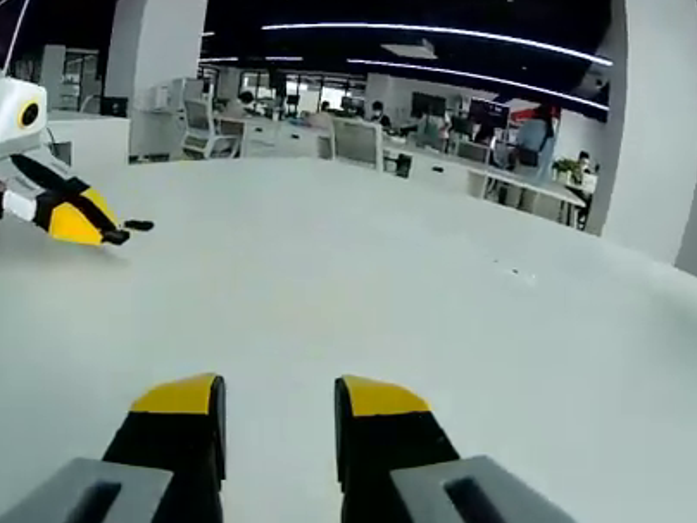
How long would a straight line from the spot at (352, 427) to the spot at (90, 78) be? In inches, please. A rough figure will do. 233 in
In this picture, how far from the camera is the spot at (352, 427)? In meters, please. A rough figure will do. 0.09 m
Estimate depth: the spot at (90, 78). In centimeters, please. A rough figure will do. 386 cm
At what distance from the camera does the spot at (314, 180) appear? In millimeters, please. 765 mm
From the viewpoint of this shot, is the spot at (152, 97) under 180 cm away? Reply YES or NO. NO
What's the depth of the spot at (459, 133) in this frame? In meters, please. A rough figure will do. 4.00 m
